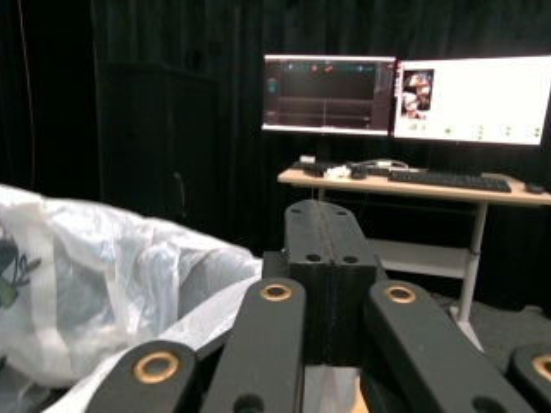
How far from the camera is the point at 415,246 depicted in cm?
179.8

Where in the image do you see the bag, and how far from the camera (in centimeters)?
[49, 258], 23.8 centimeters

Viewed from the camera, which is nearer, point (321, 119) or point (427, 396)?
point (427, 396)

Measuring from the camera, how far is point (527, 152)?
5.797 ft

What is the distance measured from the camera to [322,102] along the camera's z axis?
1.746 meters

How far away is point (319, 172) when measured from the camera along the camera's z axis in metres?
1.530

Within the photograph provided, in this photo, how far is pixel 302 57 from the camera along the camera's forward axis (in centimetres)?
172.2

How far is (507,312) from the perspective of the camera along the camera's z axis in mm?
1909

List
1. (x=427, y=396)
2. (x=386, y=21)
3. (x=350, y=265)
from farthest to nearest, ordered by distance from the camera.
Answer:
(x=386, y=21) → (x=350, y=265) → (x=427, y=396)

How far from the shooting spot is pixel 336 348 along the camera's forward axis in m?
0.080

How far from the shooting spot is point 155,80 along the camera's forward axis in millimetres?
1491

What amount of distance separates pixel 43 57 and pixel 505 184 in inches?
68.74

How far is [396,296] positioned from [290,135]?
1839 mm

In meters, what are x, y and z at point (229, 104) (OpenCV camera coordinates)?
(-0.256, -0.577, 2.111)

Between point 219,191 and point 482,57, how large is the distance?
1.444 meters

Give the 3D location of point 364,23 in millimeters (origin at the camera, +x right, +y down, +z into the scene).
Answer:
(443, -915, 1848)

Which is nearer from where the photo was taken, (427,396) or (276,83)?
(427,396)

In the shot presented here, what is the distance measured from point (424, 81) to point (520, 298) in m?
1.243
